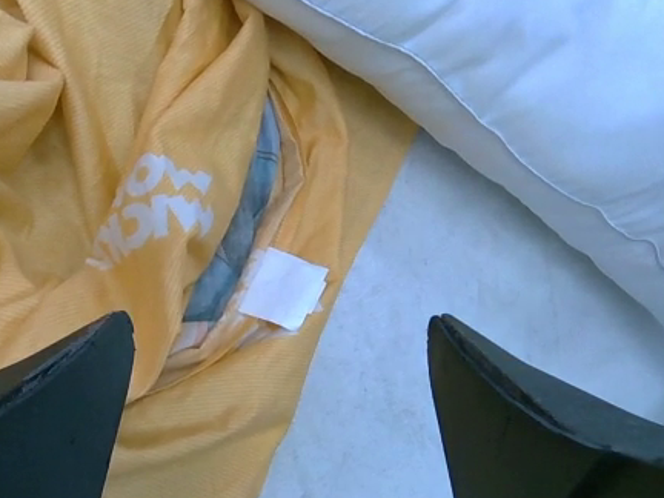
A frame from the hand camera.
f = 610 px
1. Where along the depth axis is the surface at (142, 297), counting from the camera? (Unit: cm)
It's roughly 30.6 centimeters from the lens.
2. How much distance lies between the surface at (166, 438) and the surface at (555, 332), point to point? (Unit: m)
~0.357 meters
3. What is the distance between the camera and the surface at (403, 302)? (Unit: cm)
About 47.1 centimeters from the camera.
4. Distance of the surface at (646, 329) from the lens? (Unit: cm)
Maybe 58.7 centimeters.
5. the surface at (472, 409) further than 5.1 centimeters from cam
Yes.
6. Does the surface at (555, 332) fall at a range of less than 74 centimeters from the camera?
Yes.
